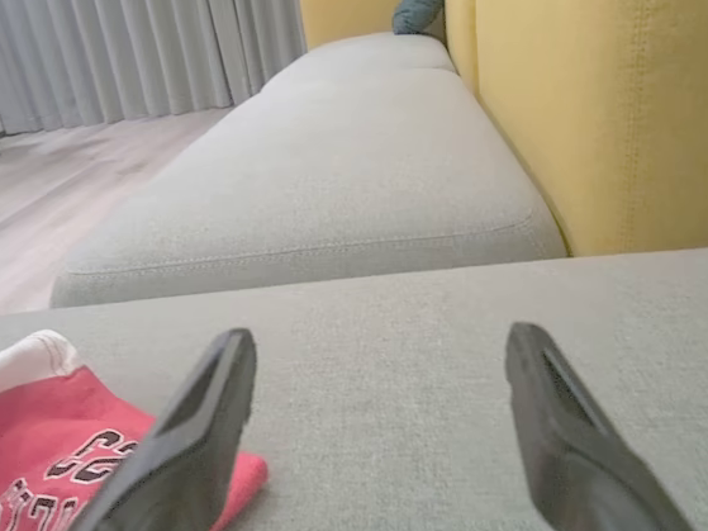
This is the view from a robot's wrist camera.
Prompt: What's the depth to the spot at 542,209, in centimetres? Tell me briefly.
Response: About 66.5cm from the camera.

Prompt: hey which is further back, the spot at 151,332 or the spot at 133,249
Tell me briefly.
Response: The spot at 133,249 is further.

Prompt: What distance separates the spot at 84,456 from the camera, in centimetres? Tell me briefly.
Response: Around 23.0cm.

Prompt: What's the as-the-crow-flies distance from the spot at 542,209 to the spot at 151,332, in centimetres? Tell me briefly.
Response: approx 43.3cm

